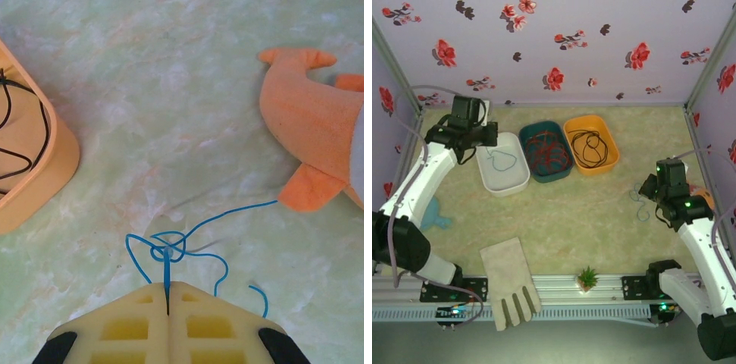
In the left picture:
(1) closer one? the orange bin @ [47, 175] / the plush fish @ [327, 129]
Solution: The plush fish.
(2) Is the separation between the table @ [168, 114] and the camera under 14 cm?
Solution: No.
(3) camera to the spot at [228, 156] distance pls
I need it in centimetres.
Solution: 28.2 cm.
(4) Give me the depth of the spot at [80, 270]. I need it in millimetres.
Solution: 281 mm.
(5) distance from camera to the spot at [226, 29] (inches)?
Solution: 12.6 in.
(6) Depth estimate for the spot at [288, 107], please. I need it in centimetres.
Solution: 22.9 cm.
